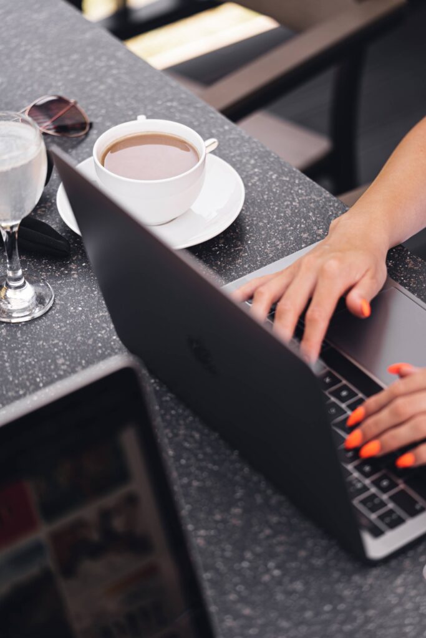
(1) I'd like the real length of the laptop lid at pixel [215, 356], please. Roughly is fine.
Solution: About 327 mm
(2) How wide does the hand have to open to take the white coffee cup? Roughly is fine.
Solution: About 90 mm
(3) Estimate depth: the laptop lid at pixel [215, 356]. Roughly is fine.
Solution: About 756 mm
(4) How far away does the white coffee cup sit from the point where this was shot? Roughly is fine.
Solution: About 919 mm
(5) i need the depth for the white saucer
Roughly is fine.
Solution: About 978 mm
